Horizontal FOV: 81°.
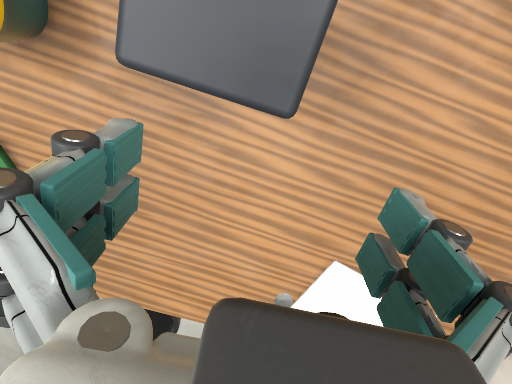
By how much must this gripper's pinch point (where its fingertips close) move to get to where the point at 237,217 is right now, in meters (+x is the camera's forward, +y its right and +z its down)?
(0.295, -0.030, 0.035)

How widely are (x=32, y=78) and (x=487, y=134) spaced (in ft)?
1.88

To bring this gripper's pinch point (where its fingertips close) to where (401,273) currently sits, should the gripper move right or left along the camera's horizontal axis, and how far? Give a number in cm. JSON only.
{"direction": "right", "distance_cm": 6.2}

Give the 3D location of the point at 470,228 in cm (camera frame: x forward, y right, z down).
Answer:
(43.6, 31.4, 5.4)

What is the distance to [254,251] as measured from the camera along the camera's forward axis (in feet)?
1.55

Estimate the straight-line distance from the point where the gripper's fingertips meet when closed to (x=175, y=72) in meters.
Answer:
0.11

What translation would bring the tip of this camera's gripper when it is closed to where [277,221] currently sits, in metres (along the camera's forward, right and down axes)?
(0.295, 0.030, 0.041)

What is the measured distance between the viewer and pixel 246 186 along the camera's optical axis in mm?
421

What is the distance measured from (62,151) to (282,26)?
14.6 centimetres

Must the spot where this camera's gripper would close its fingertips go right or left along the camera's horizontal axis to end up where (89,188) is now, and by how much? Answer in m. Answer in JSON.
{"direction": "left", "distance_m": 0.057}

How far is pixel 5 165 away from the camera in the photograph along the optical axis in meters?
0.41

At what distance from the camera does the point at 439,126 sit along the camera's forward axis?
372 mm

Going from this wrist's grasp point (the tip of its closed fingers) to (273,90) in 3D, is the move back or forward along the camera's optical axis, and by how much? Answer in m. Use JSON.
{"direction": "forward", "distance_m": 0.050}

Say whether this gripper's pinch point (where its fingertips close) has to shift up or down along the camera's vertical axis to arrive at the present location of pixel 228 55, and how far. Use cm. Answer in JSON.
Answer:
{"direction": "up", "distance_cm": 9.1}

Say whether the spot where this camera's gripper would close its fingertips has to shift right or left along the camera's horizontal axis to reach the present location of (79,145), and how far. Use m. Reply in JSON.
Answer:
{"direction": "left", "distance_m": 0.062}

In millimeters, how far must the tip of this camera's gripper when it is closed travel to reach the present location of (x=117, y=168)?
67

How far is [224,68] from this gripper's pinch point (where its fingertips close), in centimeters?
9.8

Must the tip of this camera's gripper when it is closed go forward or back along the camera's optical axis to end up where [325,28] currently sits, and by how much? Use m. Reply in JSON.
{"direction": "forward", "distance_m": 0.035}

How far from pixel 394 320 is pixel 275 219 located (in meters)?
0.32

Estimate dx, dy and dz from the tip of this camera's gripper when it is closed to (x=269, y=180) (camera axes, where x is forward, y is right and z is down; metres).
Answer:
(0.266, 0.016, -0.019)
